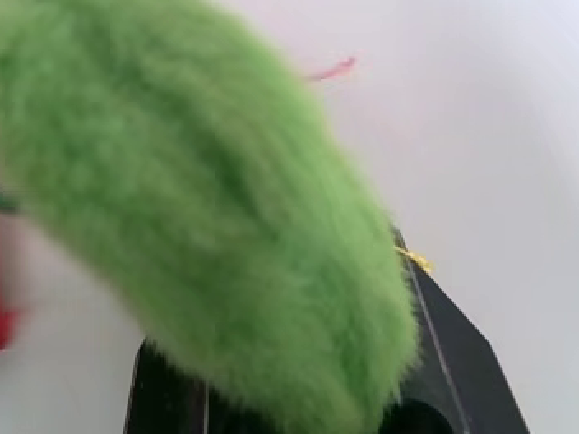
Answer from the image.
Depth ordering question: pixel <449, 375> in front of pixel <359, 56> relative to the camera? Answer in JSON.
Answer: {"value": true}
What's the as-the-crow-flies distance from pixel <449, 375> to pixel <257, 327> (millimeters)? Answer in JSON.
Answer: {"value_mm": 20}
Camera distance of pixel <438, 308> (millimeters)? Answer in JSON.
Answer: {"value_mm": 74}
